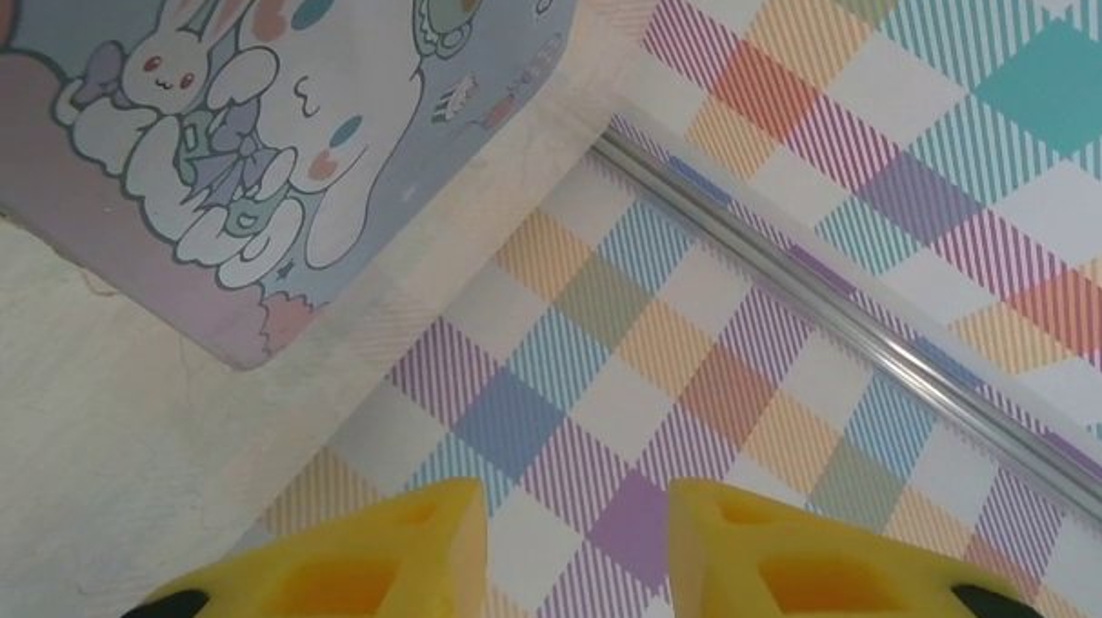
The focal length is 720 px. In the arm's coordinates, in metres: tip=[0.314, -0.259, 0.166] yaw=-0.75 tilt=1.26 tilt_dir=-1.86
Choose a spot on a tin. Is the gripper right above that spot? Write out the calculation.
Tin: at (273, 42)
Where the gripper would land: (146, 192)
Offset right in the image ~ 0.028 m
Offset up in the image ~ 0.000 m
Image right, in the arm's axes = (cos(yaw), sin(yaw)) = (cos(-0.75), sin(-0.75)) = (0.732, -0.682)
Image up, in the arm's axes = (-sin(yaw), cos(yaw)) = (0.682, 0.732)
Move = offset right * image right + offset up * image up = 0.028 * (0.732, -0.682) + 0.000 * (0.682, 0.732) = (0.020, -0.019) m
Goal = tip + move = (0.314, -0.259) + (0.020, -0.019) = (0.334, -0.278) m
Length of the move = sqrt(0.020**2 + (-0.019)**2) = 0.028 m
Lined up (within 0.02 m)? 0.028 >= 0.02, so no
